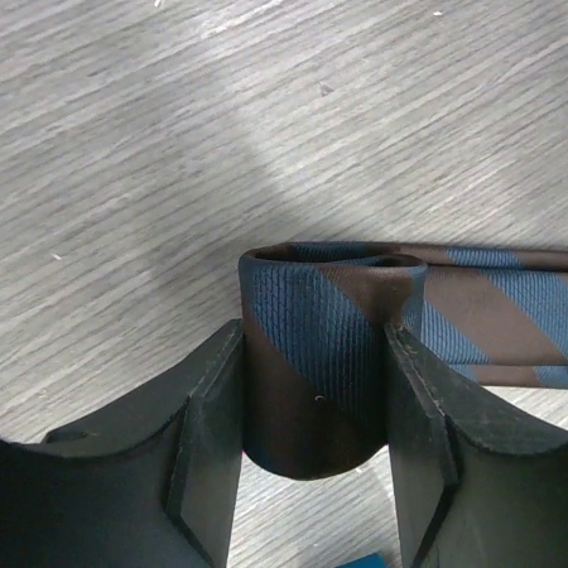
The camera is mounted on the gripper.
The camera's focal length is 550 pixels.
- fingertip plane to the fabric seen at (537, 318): 3.2 cm.
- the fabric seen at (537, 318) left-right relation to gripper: Right.
